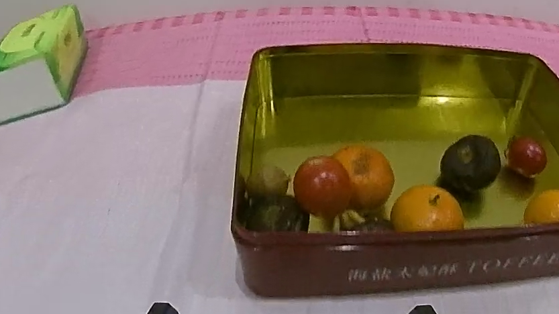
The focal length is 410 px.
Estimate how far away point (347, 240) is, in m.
0.174
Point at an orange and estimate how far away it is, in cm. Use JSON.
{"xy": [366, 174], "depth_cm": 22.1}
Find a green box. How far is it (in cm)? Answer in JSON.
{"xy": [34, 64], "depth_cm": 30.7}
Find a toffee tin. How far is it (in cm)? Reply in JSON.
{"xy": [423, 268], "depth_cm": 18.9}
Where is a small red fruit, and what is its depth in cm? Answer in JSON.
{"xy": [527, 155], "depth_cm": 24.2}
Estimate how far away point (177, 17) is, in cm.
44.9
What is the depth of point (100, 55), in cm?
40.9
